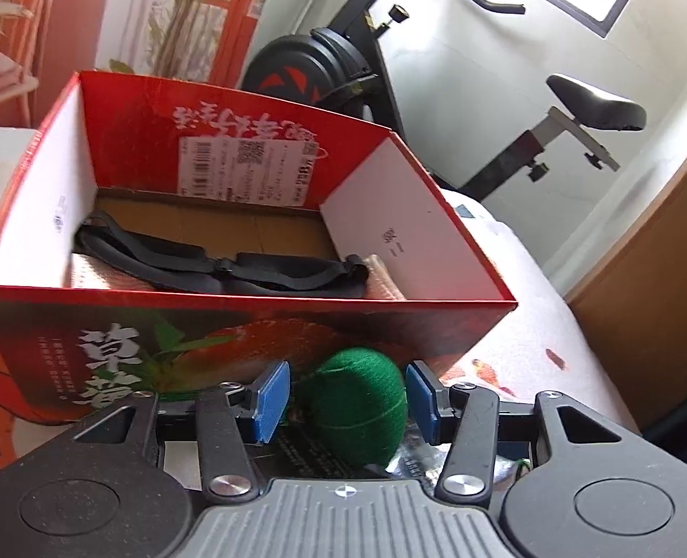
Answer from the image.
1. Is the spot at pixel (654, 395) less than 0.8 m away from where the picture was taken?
Yes.
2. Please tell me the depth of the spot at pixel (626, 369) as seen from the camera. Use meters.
0.531
